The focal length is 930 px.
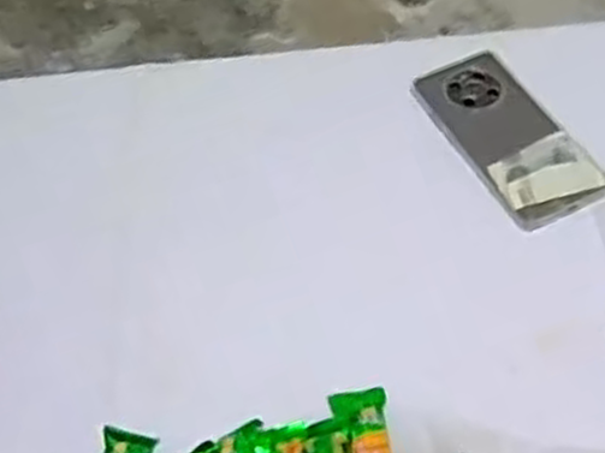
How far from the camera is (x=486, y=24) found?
0.925 meters

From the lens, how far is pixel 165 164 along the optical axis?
68.9cm

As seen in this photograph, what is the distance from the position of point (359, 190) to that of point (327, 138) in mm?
50

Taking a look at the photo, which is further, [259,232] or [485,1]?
[485,1]

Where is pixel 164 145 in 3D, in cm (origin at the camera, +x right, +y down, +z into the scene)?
(-10.0, -5.9, 69.7)

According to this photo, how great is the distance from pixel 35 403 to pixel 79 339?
5.1 cm

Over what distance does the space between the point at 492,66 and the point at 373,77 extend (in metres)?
0.092

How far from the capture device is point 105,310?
2.039 feet

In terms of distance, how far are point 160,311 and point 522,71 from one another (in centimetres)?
32.4

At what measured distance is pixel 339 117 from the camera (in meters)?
0.703

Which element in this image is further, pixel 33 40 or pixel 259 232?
pixel 33 40

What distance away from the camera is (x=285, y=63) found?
730 millimetres

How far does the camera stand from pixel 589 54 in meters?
0.697

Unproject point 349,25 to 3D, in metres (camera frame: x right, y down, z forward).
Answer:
(0.047, -0.197, 0.914)

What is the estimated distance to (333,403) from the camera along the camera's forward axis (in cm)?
55.0

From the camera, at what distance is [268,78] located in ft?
2.381

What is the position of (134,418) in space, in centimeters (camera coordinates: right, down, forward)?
(-9.9, 11.5, 56.5)

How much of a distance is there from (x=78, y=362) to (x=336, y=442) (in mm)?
176

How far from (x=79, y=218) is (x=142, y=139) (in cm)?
7.7

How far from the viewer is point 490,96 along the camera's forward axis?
2.263 ft

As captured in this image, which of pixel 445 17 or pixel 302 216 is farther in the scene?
pixel 445 17
